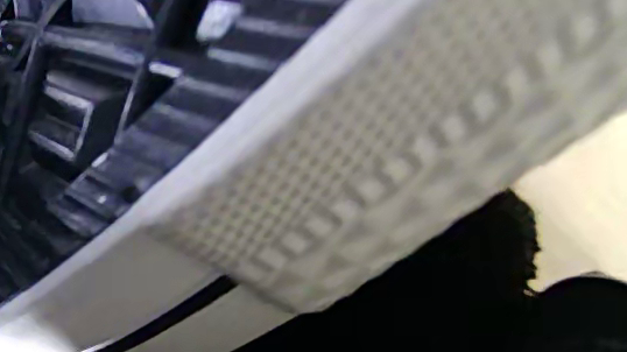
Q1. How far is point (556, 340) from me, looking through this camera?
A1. 9 cm.

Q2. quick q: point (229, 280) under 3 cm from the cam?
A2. Nope.

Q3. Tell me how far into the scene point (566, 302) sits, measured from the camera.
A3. 9 cm.

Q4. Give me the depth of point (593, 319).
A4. 9 cm.

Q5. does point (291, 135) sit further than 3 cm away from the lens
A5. Yep.

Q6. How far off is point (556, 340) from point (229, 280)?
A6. 4 cm.

